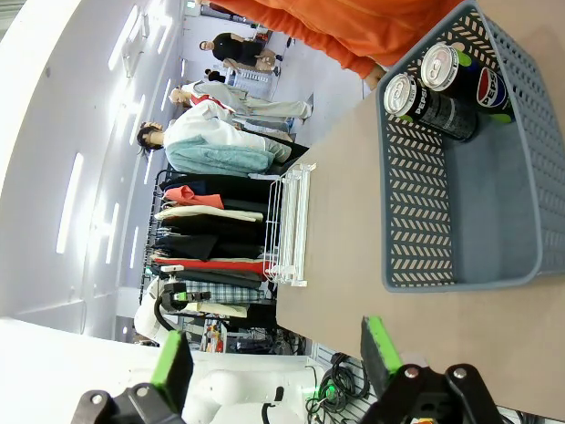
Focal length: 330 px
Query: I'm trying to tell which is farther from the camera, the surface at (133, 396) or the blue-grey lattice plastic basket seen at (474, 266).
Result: My answer is the blue-grey lattice plastic basket seen at (474, 266).
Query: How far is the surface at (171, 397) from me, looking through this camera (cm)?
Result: 9.8 cm.
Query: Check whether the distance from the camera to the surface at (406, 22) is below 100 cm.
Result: Yes
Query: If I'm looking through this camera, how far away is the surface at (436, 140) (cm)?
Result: 52.2 cm.
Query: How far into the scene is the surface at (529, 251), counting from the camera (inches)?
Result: I'd estimate 13.8 in.
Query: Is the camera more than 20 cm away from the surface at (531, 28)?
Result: Yes
